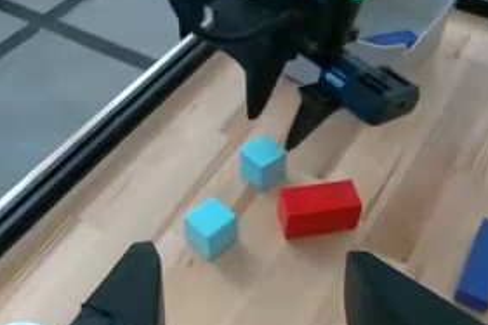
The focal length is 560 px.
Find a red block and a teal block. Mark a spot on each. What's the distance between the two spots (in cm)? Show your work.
Red block: pixel (320, 205), depth ≈ 43.5 cm
Teal block: pixel (211, 219), depth ≈ 42.4 cm
Difference in the image plane ≈ 8.4 cm
Depth difference = 43.5 - 42.4 = 1.1 cm
Straight-line distance = √(difference in the image plane² + depth difference²) = √(8.4² + 1.1²) = 8.5 cm
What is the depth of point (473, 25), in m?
0.652
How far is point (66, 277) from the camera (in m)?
0.423
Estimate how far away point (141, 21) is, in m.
2.174
